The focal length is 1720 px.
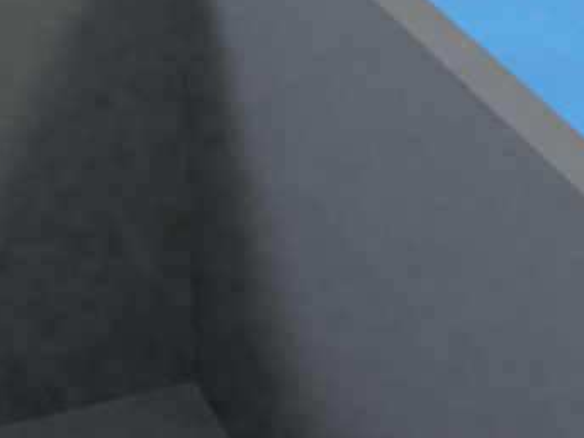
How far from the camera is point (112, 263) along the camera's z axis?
61.0cm

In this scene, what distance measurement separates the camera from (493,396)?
397 millimetres

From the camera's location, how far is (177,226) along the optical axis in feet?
2.010

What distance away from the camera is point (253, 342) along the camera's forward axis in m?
0.568

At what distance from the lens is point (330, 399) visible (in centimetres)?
50.7

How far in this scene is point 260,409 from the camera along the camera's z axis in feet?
1.888

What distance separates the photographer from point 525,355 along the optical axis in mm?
377

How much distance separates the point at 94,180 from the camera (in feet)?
1.938

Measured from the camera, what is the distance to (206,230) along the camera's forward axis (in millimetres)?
594
